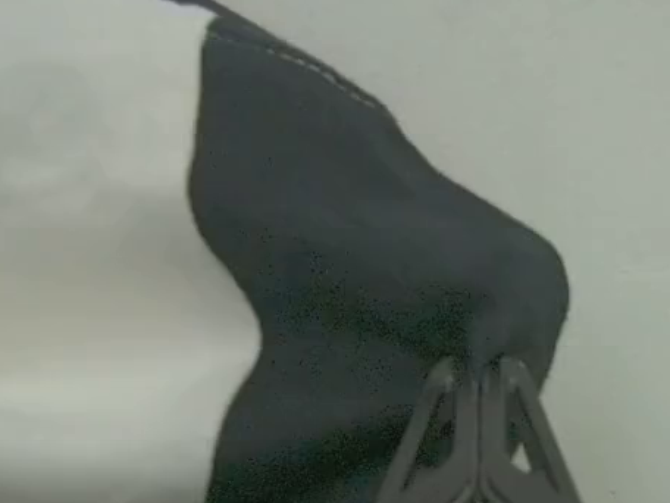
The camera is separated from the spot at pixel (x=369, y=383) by 14 cm.
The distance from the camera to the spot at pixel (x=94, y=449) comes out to 15 cm.
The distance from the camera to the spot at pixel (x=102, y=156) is 15 cm.
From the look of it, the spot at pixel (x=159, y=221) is 15 cm from the camera.
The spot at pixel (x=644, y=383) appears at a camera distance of 15 cm.
